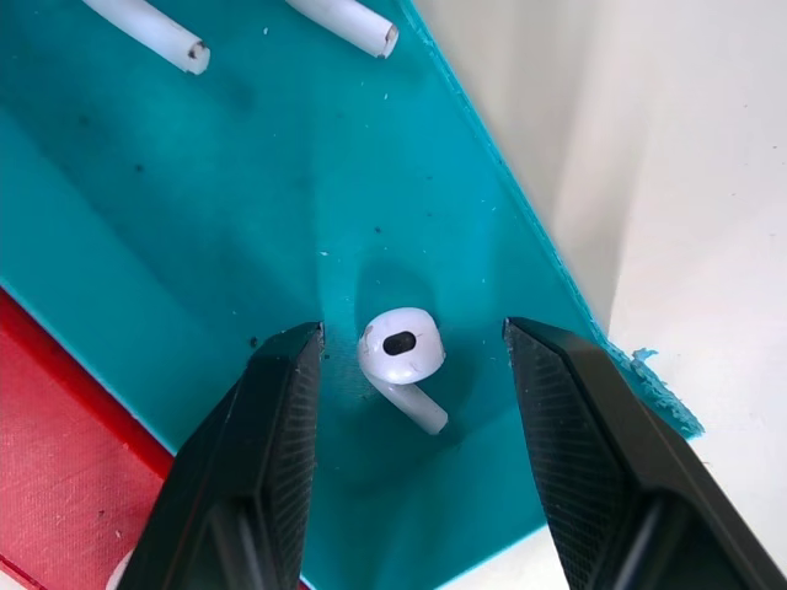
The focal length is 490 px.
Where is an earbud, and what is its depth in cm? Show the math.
Position in the image: (400, 344)
Edge pixels: (399, 309), (403, 412)
Size in the image = √((403 - 399)² + (412 - 309)²) = 103 px
Physical size ≈ 2.3 cm
Distance = focal length · physical size / size in the image = 490 · 2.3 / 103 = 10.9 cm
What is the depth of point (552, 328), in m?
0.096
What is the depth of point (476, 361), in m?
0.111
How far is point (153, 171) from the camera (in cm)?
9.6
